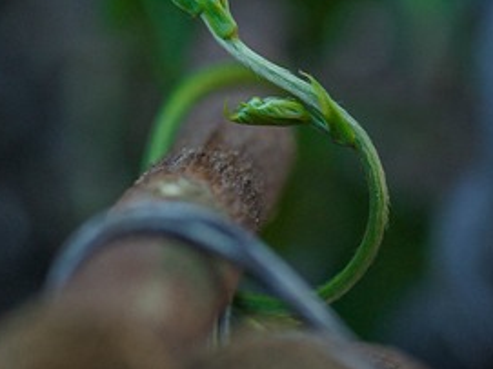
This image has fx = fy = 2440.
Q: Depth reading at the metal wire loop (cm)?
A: 34.9 cm.
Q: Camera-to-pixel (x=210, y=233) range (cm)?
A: 35.0 cm.
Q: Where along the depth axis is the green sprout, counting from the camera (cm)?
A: 39.1 cm.
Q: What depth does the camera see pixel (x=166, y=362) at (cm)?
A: 31.6 cm.
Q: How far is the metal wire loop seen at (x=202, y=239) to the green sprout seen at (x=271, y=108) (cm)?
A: 4.7 cm.
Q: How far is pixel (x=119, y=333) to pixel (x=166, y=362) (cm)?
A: 0.8 cm.
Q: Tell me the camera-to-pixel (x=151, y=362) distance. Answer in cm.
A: 31.4 cm.
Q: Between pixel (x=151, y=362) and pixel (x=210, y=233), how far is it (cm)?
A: 4.0 cm.
